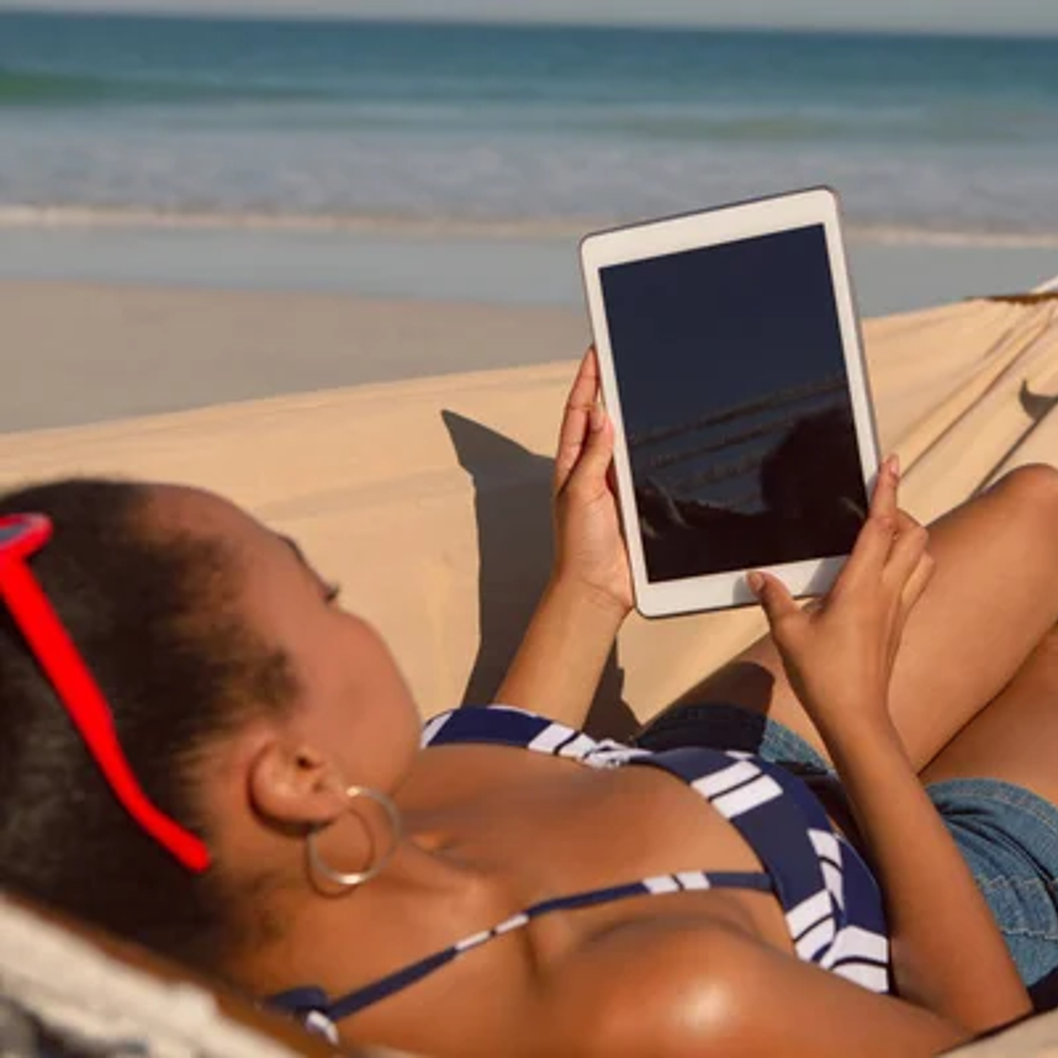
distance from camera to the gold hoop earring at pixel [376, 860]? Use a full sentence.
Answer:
The camera sees the gold hoop earring at pixel [376, 860] at a depth of 1.36 m.
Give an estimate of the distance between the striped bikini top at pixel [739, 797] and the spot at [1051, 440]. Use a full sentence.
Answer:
A straight line from the striped bikini top at pixel [739, 797] to the spot at [1051, 440] would be 0.85 m long.
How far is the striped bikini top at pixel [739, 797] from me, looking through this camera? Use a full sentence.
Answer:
The striped bikini top at pixel [739, 797] sits 1.54 m from the camera.
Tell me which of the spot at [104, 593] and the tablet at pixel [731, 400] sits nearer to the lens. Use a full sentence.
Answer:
Comparing the spot at [104, 593] with the tablet at pixel [731, 400], the nearer to the camera is the spot at [104, 593].
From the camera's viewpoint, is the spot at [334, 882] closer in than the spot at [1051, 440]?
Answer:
Yes
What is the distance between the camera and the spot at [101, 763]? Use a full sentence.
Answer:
From where the picture was taken, the spot at [101, 763] is about 1.24 m away.
